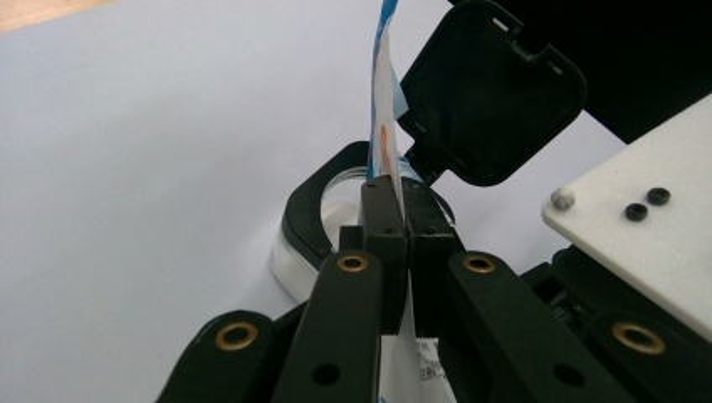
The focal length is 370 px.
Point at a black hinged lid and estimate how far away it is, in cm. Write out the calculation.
Location: (496, 96)
Edges: (416, 58), (536, 150)
Apparent span = √((536 − 416)² + (150 − 58)²) = 151 px
Physical span ≈ 7.2 cm
Distance = focal length × physical span / apparent span = 370 × 7.2 / 151 = 17.6 cm
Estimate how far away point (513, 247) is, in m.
0.301
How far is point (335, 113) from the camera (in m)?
0.310
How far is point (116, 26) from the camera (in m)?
0.283
